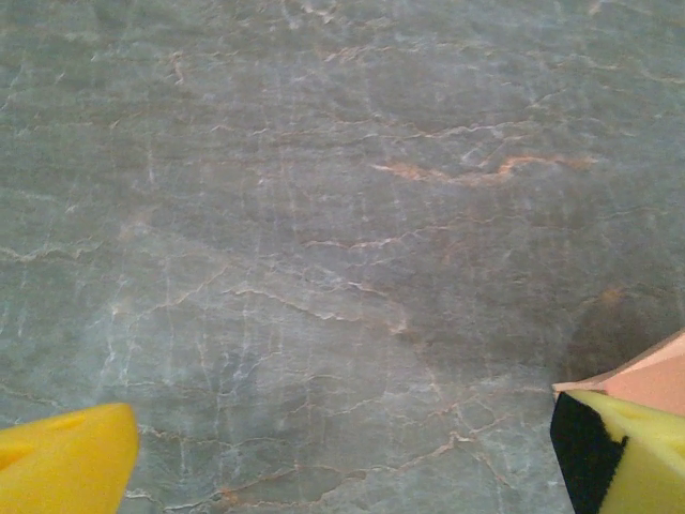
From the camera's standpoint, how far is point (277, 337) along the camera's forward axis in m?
0.23

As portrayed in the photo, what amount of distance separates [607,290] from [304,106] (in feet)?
0.79

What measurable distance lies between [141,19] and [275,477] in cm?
27.5

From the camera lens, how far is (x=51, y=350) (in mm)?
199

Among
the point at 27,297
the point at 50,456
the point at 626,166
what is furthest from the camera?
the point at 626,166

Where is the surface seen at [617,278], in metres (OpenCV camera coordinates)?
(0.197, 0.015, 0.294)

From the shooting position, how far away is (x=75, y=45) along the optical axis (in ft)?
0.79

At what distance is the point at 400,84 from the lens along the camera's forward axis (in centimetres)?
29.2

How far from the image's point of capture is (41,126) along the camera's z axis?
0.739 ft

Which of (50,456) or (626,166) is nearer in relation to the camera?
(50,456)

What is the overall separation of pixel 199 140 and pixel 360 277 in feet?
0.40

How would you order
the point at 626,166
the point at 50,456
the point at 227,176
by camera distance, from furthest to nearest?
the point at 626,166
the point at 227,176
the point at 50,456

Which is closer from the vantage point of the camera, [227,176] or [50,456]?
[50,456]

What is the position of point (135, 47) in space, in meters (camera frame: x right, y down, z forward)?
(-0.121, -0.126, 0.251)

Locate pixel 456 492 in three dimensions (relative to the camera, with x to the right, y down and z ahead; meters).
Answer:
(0.065, 0.128, 0.228)

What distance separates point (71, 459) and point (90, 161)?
0.649 feet

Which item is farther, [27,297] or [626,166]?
[626,166]

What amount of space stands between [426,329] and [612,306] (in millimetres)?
141

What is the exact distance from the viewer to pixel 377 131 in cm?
27.7

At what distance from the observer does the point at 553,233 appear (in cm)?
29.0

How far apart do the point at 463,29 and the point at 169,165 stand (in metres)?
0.24

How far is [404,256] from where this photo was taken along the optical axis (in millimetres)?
258

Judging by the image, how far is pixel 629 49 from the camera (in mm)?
363
